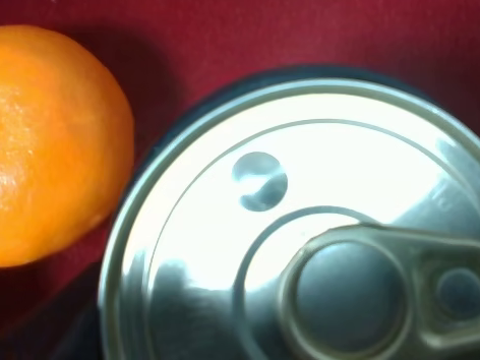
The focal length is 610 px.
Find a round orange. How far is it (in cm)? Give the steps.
Pixel: (33, 146)
Edges: (52, 32), (52, 253)
Span in the image = 253 − 32 = 221 px
Real span ≈ 6.7 cm
Distance from the camera = focal length × real span / span in the image = 610 × 6.7 / 221 = 18.5 cm
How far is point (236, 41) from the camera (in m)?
0.231
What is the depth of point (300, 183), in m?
0.097
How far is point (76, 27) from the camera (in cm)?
23.2
